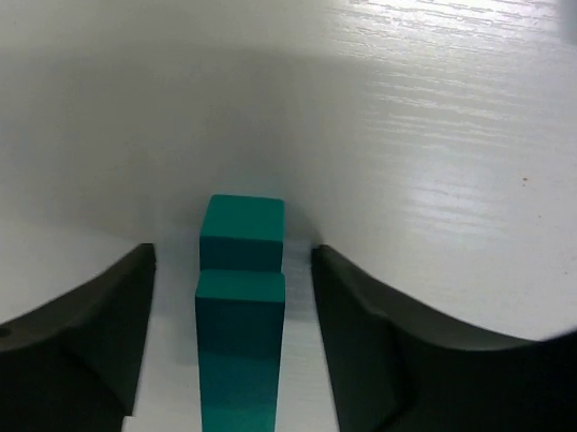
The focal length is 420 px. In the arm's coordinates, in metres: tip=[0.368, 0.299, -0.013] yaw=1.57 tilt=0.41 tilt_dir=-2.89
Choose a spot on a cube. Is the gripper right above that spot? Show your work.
Cube: at (241, 232)
Spot straight below the gripper: (233, 250)
Offset right in the image: about 0.005 m
Offset up in the image: about 0.020 m
Image right, in the arm's axes = (cos(yaw), sin(yaw)) = (cos(1.57), sin(1.57)) = (0.001, 1.000)
Image up, in the arm's axes = (-sin(yaw), cos(yaw)) = (-1.000, 0.001)
Move = offset right * image right + offset up * image up = 0.005 * (0.001, 1.000) + 0.020 * (-1.000, 0.001) = (-0.020, 0.005) m
Target = tip + move = (0.368, 0.299) + (-0.020, 0.005) = (0.348, 0.304) m
Length of the move = sqrt((-0.020)^2 + 0.005^2) = 0.021 m
Lined up (within 0.02 m)? 0.021 >= 0.02, so no
